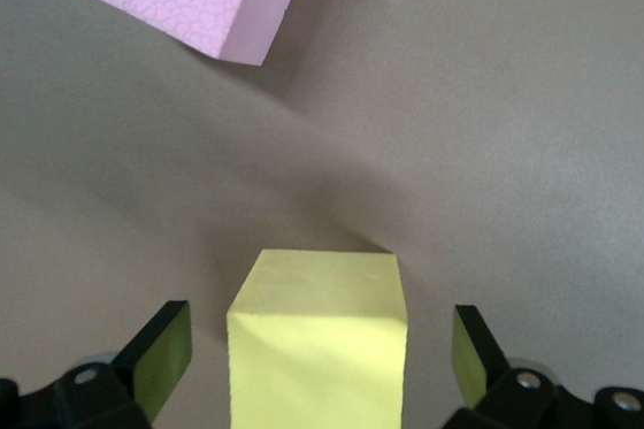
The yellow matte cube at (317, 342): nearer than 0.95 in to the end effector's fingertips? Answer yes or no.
Yes
